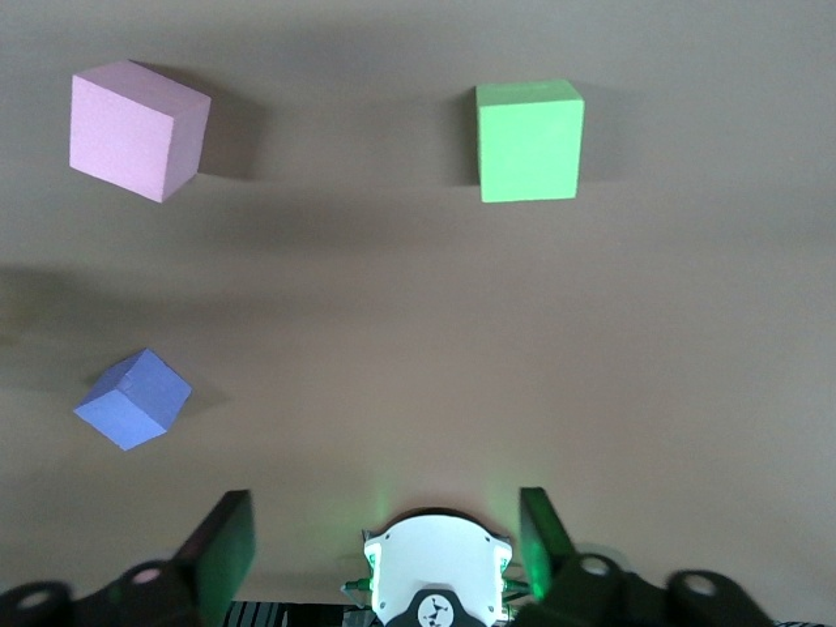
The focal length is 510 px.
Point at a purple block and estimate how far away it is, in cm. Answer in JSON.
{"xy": [133, 400], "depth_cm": 44.9}
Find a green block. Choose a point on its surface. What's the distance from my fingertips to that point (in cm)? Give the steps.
Where the fingertips would meet: at (387, 499), depth ≈ 16.4 cm
Green block: at (529, 140), depth ≈ 30.3 cm
Ahead = object depth − fingertip depth = 30.3 − 16.4 = 13.9 cm
Right of the fingertips ≈ 7.6 cm
Down from the fingertips ≈ -16.5 cm
Distance = √(ahead² + right² + down²) = √(13.9² + 7.6² + (-16.5)²) = 22.9 cm
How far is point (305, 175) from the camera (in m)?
0.383
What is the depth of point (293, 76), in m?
0.344
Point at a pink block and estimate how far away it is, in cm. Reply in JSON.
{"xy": [139, 129], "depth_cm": 30.7}
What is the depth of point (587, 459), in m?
0.545
